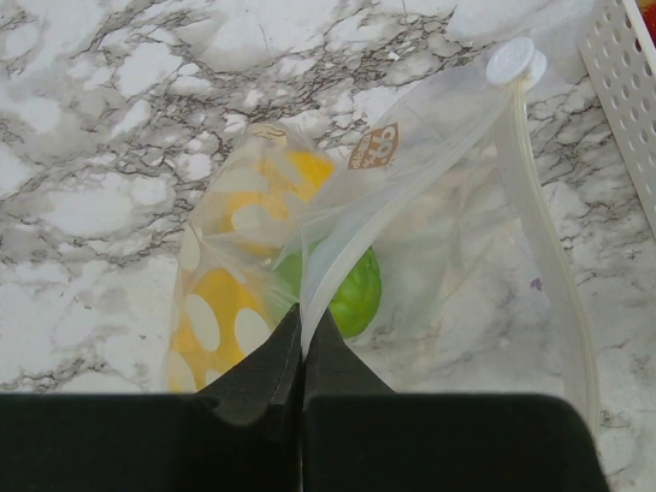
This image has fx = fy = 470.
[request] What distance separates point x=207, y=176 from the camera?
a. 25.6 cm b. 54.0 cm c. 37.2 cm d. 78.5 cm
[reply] c
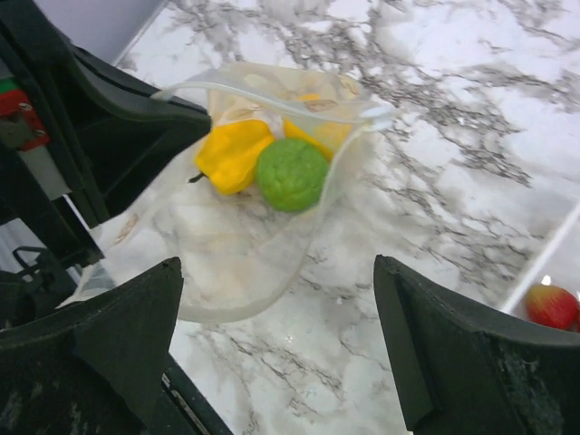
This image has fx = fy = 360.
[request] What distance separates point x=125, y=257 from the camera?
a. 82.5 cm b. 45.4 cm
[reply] b
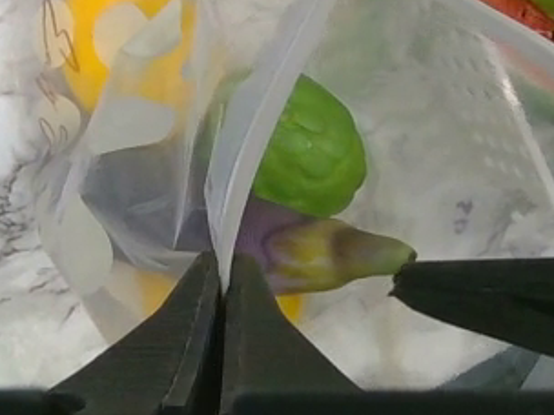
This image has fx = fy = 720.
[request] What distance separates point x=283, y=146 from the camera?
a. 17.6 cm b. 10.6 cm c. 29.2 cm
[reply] c
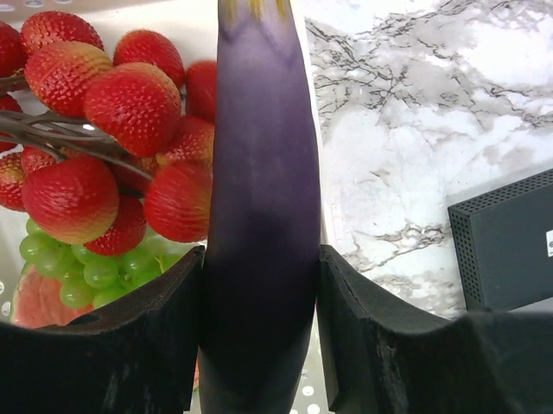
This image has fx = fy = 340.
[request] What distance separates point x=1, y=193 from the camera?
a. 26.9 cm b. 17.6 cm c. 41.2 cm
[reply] b
